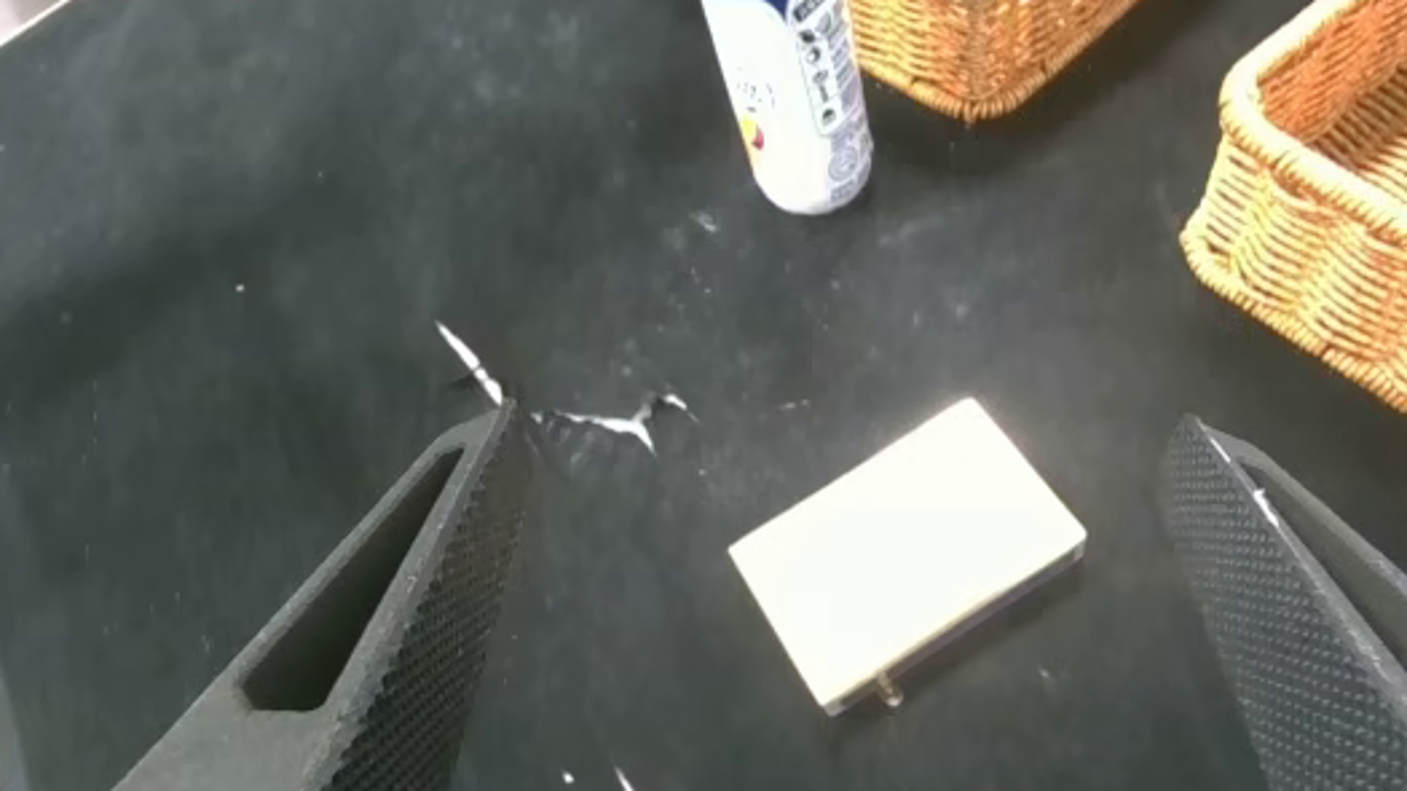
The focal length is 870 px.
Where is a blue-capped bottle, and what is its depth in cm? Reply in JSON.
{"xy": [805, 100], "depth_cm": 31.8}
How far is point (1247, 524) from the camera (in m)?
0.112
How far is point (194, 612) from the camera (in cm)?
35.0
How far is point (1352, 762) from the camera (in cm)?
9.0
